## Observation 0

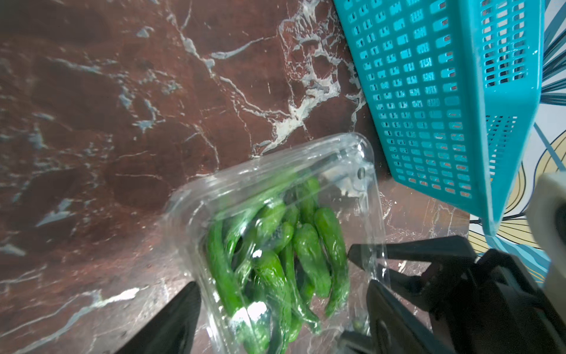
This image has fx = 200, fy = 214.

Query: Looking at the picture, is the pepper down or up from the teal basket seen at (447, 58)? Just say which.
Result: down
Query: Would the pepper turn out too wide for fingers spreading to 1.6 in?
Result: No.
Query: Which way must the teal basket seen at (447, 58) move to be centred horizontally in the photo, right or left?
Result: left
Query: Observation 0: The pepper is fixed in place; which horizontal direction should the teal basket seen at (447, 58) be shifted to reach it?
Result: left
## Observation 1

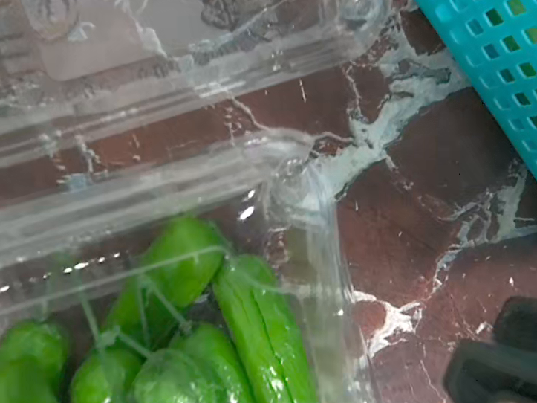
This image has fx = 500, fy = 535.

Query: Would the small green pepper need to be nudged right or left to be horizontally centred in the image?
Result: right
